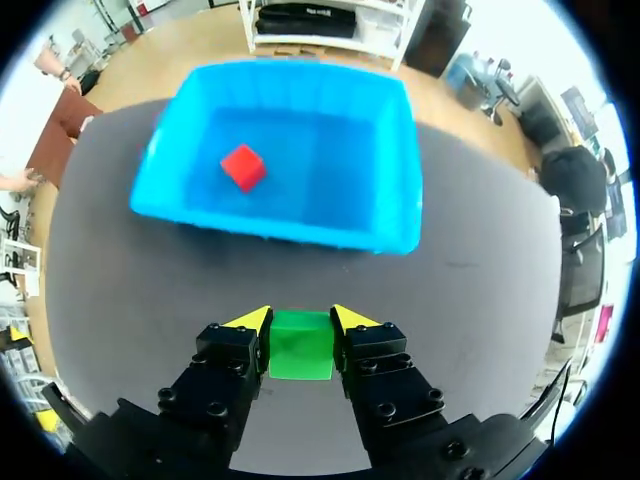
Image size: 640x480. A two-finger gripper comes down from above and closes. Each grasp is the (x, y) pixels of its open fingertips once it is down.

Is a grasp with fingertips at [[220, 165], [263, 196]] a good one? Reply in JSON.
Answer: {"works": true}

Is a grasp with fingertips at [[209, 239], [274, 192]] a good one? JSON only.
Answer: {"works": false, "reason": "misses"}

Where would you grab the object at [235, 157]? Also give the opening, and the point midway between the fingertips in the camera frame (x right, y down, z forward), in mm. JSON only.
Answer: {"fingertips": [[226, 190], [266, 157]], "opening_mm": 53, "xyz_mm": [-63, -60, 202]}

